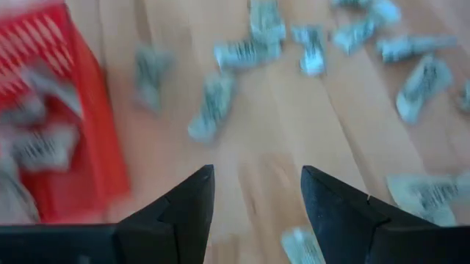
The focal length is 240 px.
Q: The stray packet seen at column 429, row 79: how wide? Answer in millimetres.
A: about 23 mm
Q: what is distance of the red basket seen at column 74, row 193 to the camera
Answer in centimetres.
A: about 17.4 cm
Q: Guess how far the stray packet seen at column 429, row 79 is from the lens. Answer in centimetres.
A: about 18.1 cm
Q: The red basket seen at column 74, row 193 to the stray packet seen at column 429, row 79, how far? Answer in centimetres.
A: about 28.1 cm
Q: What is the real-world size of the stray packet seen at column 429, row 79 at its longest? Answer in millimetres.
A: about 55 mm
